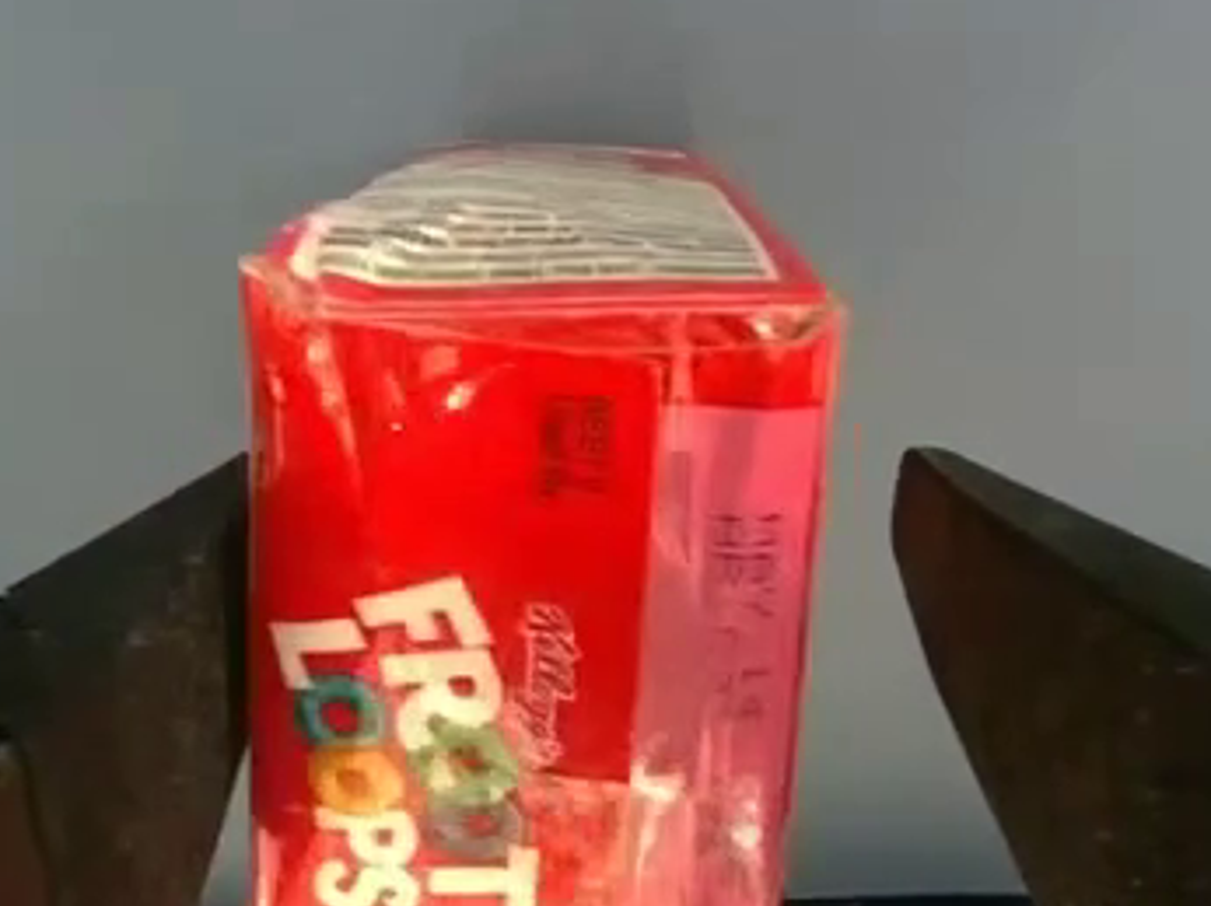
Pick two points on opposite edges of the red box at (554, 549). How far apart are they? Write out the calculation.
Real size ≈ 4.1 cm
Edge pixels: (253, 549), (817, 549)
Size in the image = 817 - 253 = 564 px
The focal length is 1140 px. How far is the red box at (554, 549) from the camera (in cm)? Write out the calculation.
Distance from the camera = focal length · real size / size in the image = 1140 · 4.1 / 564 = 8.3 cm
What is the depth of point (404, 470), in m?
0.079
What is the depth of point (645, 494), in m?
0.078
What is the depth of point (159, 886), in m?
0.076
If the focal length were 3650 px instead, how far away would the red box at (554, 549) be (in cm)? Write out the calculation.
Distance from the camera = focal length · real size / size in the image = 3650 · 4.1 / 564 = 26.5 cm
